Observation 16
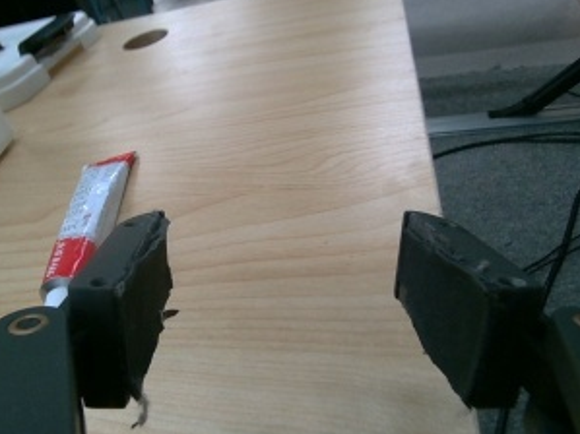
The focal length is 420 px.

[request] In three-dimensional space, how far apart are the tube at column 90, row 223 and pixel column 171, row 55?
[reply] 9.5 in
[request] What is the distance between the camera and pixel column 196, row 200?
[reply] 8.3 in
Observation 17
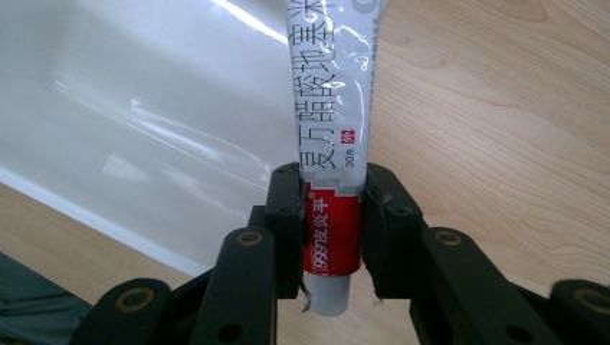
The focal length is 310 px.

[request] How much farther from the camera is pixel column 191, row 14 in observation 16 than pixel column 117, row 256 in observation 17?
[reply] 6.6 in
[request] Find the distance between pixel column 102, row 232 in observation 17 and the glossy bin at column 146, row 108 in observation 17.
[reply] 4.8 in
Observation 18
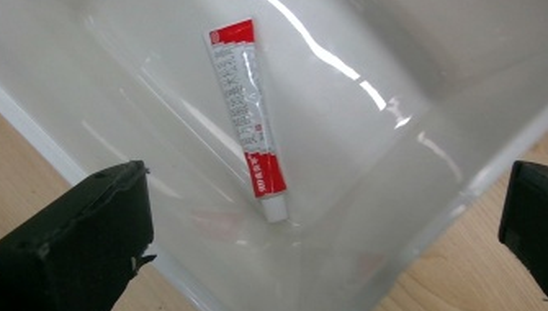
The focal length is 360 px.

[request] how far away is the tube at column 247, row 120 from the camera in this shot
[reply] 9.4 in
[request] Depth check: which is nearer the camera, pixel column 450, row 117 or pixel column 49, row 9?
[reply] Pixel column 450, row 117
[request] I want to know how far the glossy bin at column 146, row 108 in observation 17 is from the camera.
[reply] 10.3 in
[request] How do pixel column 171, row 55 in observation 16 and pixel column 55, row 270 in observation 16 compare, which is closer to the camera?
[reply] Pixel column 55, row 270 in observation 16
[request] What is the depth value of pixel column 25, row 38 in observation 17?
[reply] 9.1 in
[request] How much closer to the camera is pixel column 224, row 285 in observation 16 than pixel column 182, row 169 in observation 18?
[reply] 3.1 in
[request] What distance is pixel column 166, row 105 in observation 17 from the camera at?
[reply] 10.2 in
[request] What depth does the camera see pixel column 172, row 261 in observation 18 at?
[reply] 4.9 in
